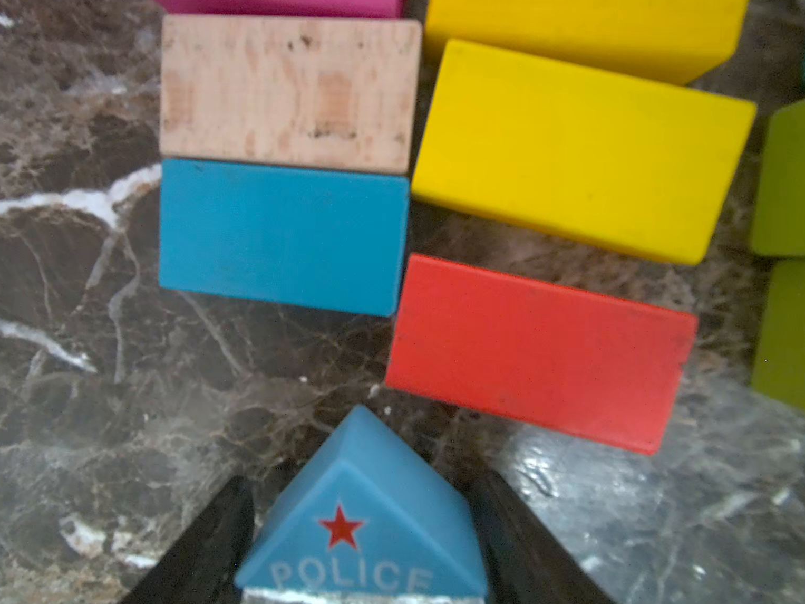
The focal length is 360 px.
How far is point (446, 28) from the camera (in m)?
0.07
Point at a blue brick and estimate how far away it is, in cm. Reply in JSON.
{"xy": [284, 233], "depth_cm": 8.2}
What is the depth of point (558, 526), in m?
0.10
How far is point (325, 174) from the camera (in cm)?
7.9
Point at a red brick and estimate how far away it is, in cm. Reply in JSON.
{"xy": [537, 354], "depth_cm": 7.7}
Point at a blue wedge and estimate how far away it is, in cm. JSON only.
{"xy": [364, 523], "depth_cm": 7.2}
